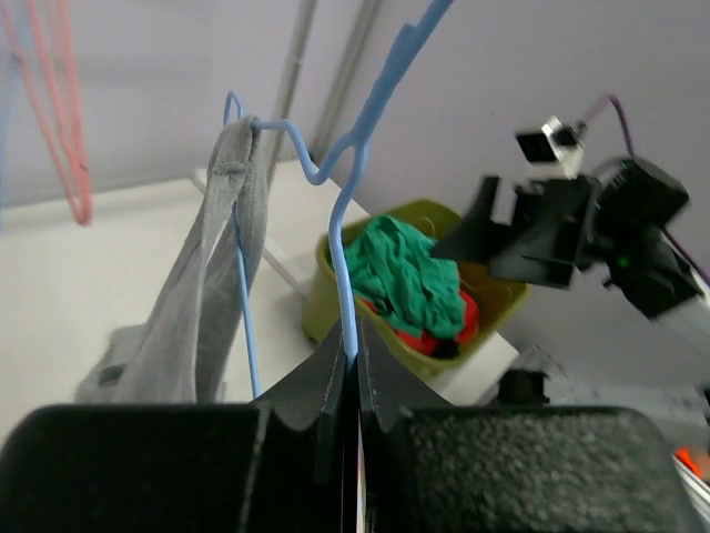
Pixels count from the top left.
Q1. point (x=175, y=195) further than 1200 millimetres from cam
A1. no

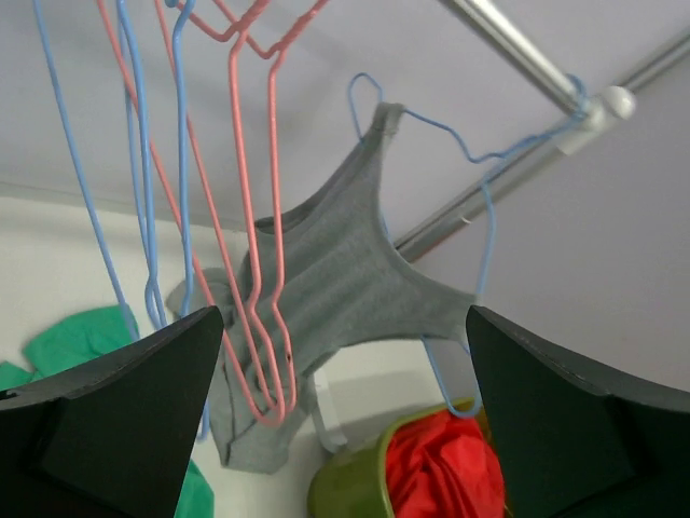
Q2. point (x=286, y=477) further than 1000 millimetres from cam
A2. no

